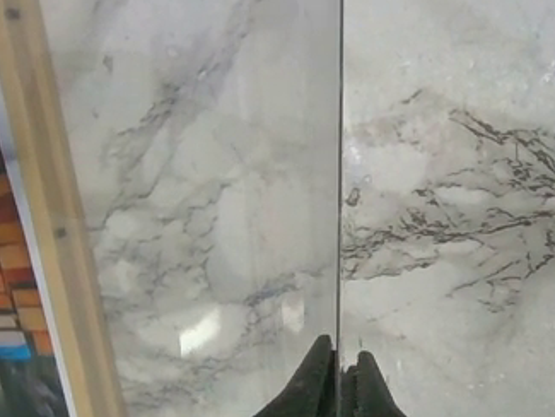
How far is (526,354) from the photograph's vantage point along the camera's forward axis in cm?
21.8

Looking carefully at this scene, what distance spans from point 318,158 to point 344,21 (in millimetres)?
50

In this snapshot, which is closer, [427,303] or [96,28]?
[427,303]

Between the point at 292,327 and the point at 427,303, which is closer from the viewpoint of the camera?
the point at 427,303

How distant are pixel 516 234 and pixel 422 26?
76 millimetres

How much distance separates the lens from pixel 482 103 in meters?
0.215

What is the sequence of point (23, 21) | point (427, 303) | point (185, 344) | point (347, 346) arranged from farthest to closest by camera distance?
point (23, 21) > point (185, 344) > point (347, 346) > point (427, 303)

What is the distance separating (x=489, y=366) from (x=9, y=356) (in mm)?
305

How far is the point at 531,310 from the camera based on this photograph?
214 mm

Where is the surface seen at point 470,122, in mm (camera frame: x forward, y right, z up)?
(218, 64, 29)

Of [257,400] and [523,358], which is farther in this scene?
[257,400]

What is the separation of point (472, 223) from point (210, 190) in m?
0.120

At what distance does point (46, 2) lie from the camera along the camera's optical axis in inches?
13.37

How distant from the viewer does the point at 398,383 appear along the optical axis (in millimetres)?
253

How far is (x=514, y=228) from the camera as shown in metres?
0.214

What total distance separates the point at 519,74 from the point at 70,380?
296mm

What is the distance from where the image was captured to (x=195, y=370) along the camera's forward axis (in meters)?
0.324

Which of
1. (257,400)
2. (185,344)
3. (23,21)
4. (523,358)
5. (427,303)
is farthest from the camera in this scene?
(23,21)

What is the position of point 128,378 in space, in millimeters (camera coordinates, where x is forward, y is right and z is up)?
(358, -77, -89)

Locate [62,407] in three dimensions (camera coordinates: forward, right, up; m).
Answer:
(0.395, -0.123, -0.115)

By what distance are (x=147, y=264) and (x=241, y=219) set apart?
6.6 centimetres

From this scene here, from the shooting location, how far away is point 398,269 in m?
0.245

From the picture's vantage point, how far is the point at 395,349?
0.251 meters
